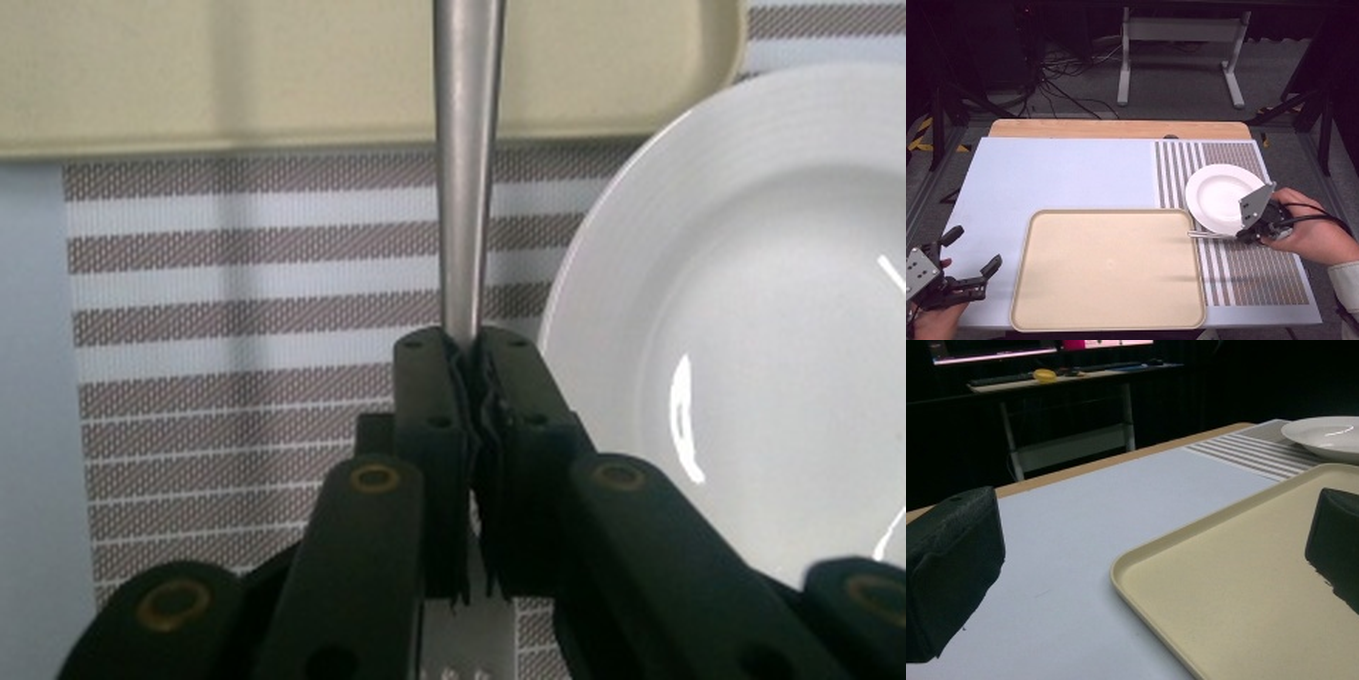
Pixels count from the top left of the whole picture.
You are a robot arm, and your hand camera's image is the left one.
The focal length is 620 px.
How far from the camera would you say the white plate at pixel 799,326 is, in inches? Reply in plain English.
In camera coordinates, the white plate at pixel 799,326 has a depth of 8.7 inches.
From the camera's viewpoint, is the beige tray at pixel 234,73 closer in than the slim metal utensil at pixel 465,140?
nope
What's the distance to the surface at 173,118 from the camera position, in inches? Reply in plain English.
The range from the camera to the surface at 173,118 is 7.2 inches.
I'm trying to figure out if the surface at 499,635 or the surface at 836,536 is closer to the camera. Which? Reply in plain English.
In this photo, of the surface at 499,635 and the surface at 836,536, the one closer to the camera is the surface at 499,635.
